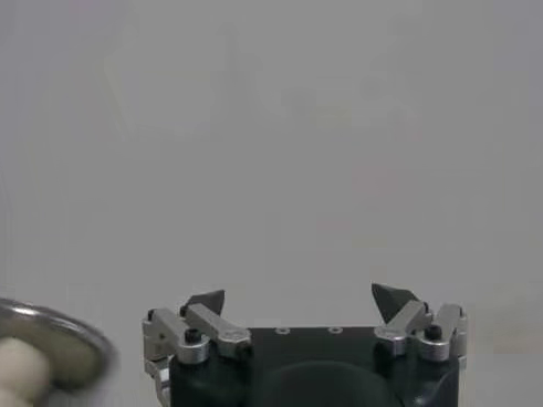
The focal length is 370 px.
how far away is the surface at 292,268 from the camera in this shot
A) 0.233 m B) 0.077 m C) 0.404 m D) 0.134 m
C) 0.404 m
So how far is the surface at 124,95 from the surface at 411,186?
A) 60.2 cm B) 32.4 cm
B) 32.4 cm
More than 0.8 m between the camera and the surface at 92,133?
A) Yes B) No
B) No
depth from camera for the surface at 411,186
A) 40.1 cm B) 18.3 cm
A) 40.1 cm
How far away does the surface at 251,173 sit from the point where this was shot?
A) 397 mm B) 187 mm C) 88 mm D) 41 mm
A) 397 mm
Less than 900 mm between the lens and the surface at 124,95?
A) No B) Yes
B) Yes
